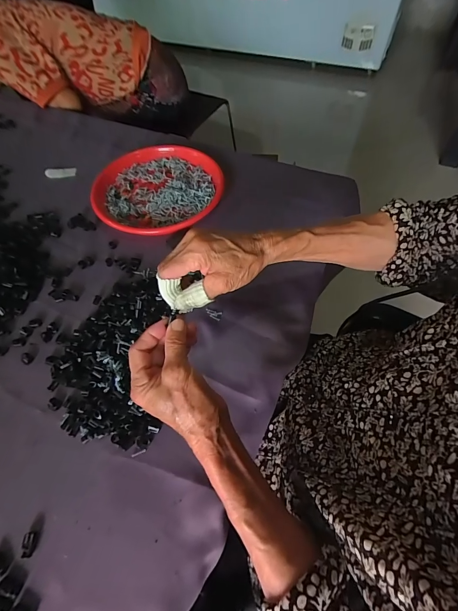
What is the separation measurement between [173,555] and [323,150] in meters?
2.288

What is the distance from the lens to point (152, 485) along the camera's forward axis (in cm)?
34.3

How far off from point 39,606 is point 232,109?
265.3 centimetres

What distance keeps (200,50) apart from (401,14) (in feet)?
3.895

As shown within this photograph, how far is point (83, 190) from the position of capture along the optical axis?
1.936 ft

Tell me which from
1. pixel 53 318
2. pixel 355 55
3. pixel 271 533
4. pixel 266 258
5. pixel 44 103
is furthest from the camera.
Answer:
pixel 355 55

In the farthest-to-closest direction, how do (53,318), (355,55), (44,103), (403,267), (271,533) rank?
(355,55) → (44,103) → (53,318) → (403,267) → (271,533)

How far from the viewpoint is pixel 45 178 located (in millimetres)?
615

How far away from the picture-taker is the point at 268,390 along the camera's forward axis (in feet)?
1.283

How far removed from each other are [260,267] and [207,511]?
26.0 cm

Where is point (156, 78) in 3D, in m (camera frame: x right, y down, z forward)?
(-0.199, -0.621, 0.820)

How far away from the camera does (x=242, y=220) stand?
541 millimetres

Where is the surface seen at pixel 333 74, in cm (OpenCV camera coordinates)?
(62.7, -139.5, 181.7)

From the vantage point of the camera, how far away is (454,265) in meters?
0.317

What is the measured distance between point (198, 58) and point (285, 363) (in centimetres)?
235.4

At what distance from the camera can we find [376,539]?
0.189 m

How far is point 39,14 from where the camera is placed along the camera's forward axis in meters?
0.701

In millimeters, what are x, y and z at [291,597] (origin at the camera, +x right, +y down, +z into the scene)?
(43, 200, 218)

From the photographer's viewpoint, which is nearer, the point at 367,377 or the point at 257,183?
the point at 367,377

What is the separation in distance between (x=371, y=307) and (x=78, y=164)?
641mm

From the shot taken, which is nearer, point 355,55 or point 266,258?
point 266,258

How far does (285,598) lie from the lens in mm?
220

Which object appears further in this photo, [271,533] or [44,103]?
[44,103]
